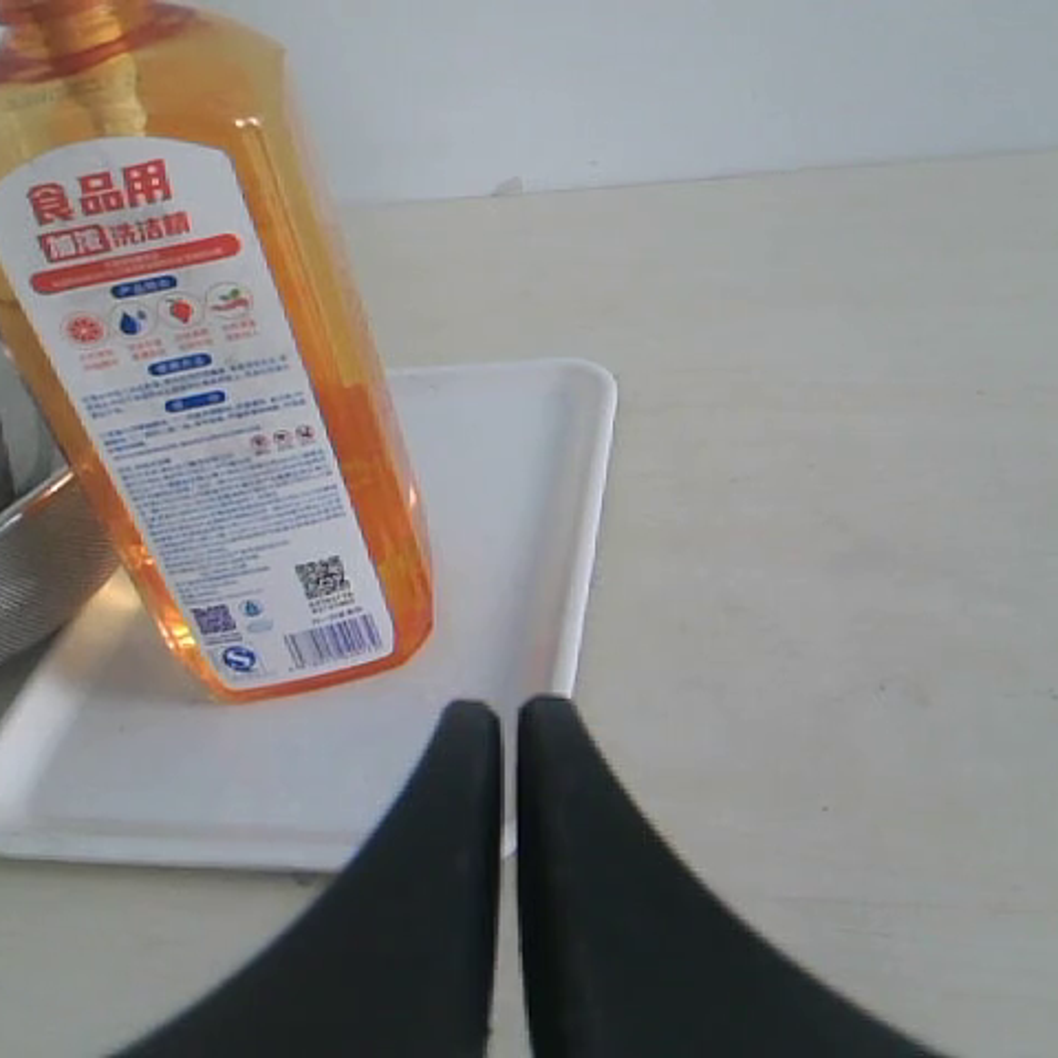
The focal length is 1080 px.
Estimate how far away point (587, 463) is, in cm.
43.9
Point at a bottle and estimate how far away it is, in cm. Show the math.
Position in the image: (124, 192)
Opposite edges: (29, 384), (351, 284)
Size in the image = sqrt((351 - 29)^2 + (384 - 284)^2) = 337 px
Actual size: about 8.4 cm
Distance = focal length * actual size / size in the image = 1080 * 8.4 / 337 = 26.9 cm
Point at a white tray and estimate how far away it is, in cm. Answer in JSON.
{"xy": [109, 765], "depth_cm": 35.2}
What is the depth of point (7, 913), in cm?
31.5
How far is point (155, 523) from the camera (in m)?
0.30
